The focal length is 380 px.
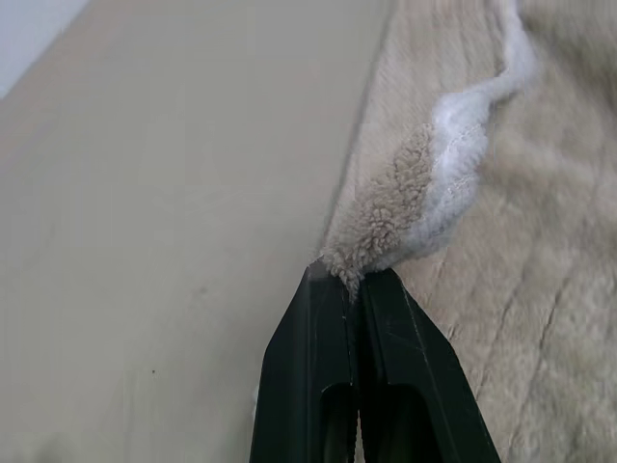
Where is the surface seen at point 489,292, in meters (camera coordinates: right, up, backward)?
(0.047, -0.016, -0.098)

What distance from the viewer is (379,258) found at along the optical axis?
78mm

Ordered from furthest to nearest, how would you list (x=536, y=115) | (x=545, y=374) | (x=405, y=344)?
(x=536, y=115) > (x=545, y=374) > (x=405, y=344)

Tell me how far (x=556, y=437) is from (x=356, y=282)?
2.28 inches

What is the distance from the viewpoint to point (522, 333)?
9.4cm

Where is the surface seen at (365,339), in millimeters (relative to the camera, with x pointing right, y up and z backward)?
(10, -19, -69)

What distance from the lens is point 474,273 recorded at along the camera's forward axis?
0.101m

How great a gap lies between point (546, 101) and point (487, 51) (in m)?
0.034

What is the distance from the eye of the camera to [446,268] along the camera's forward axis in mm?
100

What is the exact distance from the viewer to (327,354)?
0.203ft

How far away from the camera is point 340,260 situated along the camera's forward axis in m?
0.077

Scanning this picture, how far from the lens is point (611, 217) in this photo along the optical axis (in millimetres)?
103

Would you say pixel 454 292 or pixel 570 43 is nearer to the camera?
pixel 454 292

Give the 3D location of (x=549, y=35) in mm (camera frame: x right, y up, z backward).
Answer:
(91, 75, -142)

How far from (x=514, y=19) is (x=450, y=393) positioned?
0.516ft

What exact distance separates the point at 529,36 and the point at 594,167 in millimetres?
64

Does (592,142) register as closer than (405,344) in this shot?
No

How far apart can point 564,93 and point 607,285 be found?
0.074 meters

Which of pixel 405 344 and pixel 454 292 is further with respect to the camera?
pixel 454 292

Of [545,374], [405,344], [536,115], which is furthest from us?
[536,115]

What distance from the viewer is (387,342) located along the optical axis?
2.53 inches

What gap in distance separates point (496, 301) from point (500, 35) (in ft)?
0.371

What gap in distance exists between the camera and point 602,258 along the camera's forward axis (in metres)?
0.098
